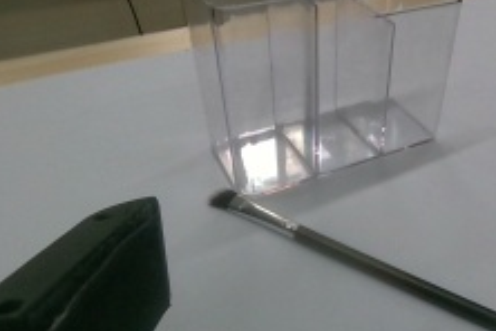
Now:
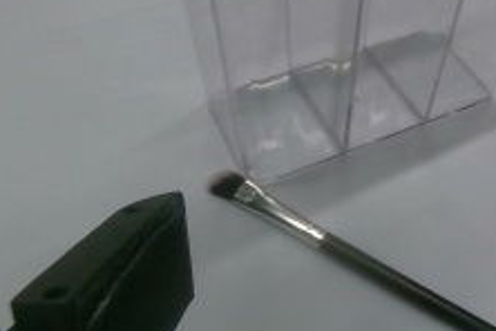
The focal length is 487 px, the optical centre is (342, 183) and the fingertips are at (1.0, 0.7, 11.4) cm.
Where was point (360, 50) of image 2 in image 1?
[322, 96]
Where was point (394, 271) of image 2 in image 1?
[358, 252]
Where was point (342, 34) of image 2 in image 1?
[308, 83]
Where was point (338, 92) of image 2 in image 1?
[308, 130]
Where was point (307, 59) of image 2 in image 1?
[285, 105]
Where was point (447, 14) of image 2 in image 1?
[383, 65]
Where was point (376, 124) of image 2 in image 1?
[341, 155]
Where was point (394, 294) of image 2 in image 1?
[360, 270]
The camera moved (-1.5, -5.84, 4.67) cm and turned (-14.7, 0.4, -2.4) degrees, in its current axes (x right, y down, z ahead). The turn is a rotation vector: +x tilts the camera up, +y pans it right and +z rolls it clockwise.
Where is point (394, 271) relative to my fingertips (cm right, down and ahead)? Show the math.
Match in image 1: (358, 252)
Lens distortion: small
Corrected for the turn = (358, 252) rotated by (14.7, -0.4, 2.4) degrees = (354, 127)
Parallax in y = 127 - 271 = -144 px
Pixels from centre = 127 - 183 = -56 px
Depth = (focal length · move down - pixels from centre · move ahead) / parallax = (487 · (-5.84) - (-56) · 4.67) / (-144) = (-2844.08 - (-261.52)) / (-144) = -2582.56 / (-144) = 17.9 cm
Right of the camera = (x - centre x) · depth / focal length = (394 - 342) · 17.9 / 487 = 1.9 cm
Down from the camera = (y - centre y) · depth / focal length = (271 - 183) · 17.9 / 487 = 3.2 cm
From the fingertips = (right, down, depth) - fingertips = (1.9, 3.2, 17.9) - (1.0, 0.7, 11.4) = (0.9, 2.5, 6.5) cm
Would the fingertips close on that exact spot? no
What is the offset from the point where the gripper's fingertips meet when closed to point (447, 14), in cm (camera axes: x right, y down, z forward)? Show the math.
Match in image 1: (383, 65)
Lens distortion: small
Corrected for the turn = (383, 65) rotated by (14.7, -0.4, 2.4) degrees = (392, -77)
Parallax in y = -77 - 14 = -91 px
Pixels from centre = -77 - 183 = -260 px
Depth = (focal length · move down - pixels from centre · move ahead) / parallax = (487 · (-5.84) - (-260) · 4.67) / (-91) = (-2844.08 - (-1214.2)) / (-91) = -1629.88 / (-91) = 17.9 cm
Right of the camera = (x - centre x) · depth / focal length = (447 - 342) · 17.9 / 487 = 3.9 cm
Down from the camera = (y - centre y) · depth / focal length = (14 - 183) · 17.9 / 487 = -6.2 cm
From the fingertips = (right, down, depth) - fingertips = (3.9, -6.2, 17.9) - (1.0, 0.7, 11.4) = (2.9, -6.9, 6.5) cm
Would the fingertips close on that exact spot? no
